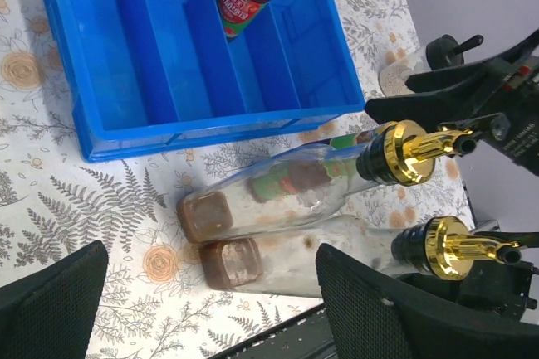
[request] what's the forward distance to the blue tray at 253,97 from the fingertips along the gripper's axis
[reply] It's 33.3 cm.
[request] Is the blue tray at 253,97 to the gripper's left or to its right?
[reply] Should be right.
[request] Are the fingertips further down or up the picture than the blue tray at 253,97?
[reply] The fingertips are further down in the picture.
